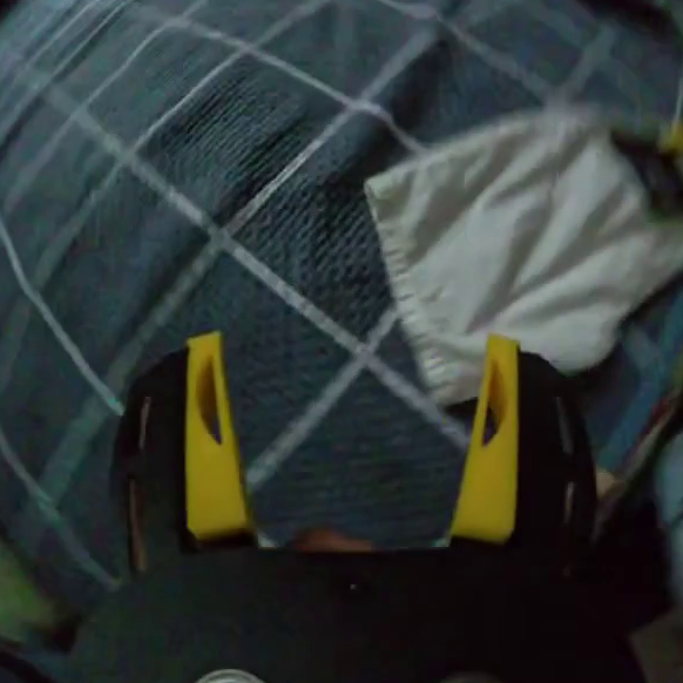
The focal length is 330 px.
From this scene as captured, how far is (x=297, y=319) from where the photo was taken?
296 mm

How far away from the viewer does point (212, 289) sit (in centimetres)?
29.9

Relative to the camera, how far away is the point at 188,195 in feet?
0.993

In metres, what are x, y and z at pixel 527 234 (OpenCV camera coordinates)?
(0.179, -0.103, 0.278)

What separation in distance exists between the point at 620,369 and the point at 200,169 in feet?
1.654

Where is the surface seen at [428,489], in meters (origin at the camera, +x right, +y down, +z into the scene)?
(0.080, 0.139, 0.285)

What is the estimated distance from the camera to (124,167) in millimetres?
306

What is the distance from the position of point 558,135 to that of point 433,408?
12.87 inches

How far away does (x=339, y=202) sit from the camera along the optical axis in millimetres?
302

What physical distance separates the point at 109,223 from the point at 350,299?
11.12 inches

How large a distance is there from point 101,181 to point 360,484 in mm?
439

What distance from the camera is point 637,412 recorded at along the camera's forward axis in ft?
0.921

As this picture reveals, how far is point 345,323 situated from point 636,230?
0.358m

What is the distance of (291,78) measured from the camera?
30.9cm

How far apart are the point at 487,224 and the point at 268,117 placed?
257 millimetres

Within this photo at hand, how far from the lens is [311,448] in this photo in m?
0.292

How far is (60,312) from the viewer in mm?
305

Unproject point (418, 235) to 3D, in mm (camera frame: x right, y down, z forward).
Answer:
(72, -99, 295)
